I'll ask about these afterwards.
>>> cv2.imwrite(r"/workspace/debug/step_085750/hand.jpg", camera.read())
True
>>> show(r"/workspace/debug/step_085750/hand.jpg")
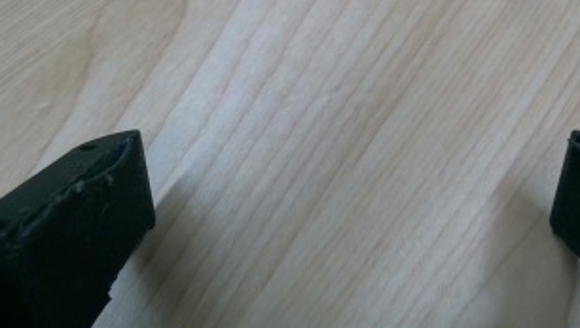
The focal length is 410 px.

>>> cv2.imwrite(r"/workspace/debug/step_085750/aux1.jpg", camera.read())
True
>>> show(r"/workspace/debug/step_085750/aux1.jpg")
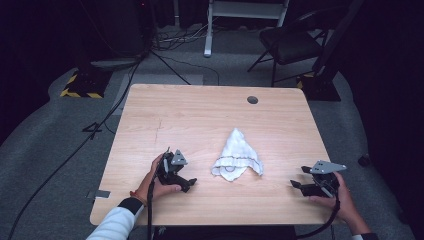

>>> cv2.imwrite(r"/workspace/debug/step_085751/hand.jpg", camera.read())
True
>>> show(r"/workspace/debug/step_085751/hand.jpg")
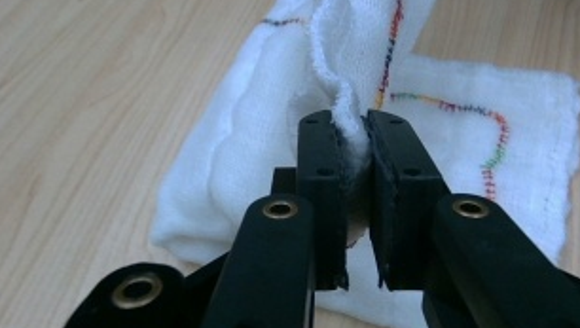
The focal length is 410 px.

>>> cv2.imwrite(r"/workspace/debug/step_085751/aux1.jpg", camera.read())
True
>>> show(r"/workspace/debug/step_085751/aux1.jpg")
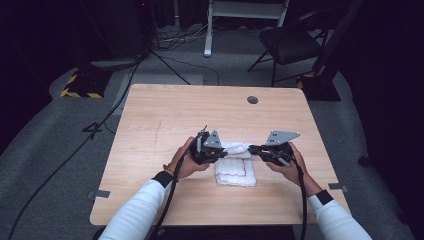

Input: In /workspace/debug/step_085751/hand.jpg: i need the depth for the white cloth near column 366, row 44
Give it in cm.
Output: The depth of the white cloth near column 366, row 44 is 10.2 centimetres.
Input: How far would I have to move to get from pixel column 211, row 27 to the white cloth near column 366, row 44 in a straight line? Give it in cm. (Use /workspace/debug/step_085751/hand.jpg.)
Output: Taking depth into account, pixel column 211, row 27 and the white cloth near column 366, row 44 are 16.5 centimetres apart.
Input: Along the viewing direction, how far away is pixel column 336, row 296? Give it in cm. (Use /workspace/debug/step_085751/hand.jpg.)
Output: Pixel column 336, row 296 is at a depth of 15.5 centimetres.
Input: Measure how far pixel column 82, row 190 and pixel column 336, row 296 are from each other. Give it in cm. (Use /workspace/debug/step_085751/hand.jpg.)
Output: The Euclidean distance from pixel column 82, row 190 to pixel column 336, row 296 measures 13.1 centimetres.
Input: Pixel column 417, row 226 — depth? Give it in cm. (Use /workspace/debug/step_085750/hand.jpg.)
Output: The depth of pixel column 417, row 226 is 9.2 centimetres.
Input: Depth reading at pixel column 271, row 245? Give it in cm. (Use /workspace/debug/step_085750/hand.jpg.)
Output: The picture puts pixel column 271, row 245 at a depth of 9.3 centimetres.
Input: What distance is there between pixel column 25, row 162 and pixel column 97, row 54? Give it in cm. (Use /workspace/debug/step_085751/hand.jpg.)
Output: The segment joining pixel column 25, row 162 and pixel column 97, row 54 has a length of 7.4 centimetres.
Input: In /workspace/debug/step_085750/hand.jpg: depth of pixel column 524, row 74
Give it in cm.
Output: From where the picture was taken, pixel column 524, row 74 is about 10.4 centimetres away.
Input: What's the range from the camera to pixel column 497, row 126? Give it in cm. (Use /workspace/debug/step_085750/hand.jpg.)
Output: Looking through the camera, pixel column 497, row 126 is about 10.0 centimetres away.
